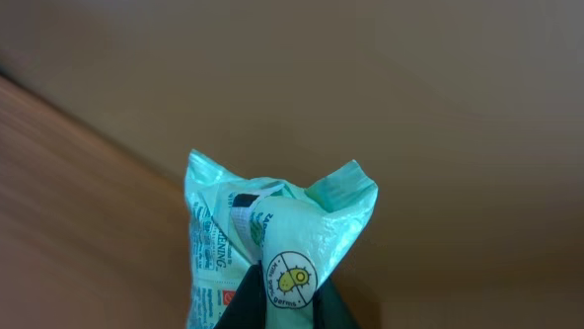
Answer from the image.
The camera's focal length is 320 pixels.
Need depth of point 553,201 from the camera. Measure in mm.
304 mm.

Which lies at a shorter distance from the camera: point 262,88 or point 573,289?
Point 262,88.

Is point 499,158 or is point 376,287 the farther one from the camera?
Point 376,287.

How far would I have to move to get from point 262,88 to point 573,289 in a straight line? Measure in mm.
483 mm.

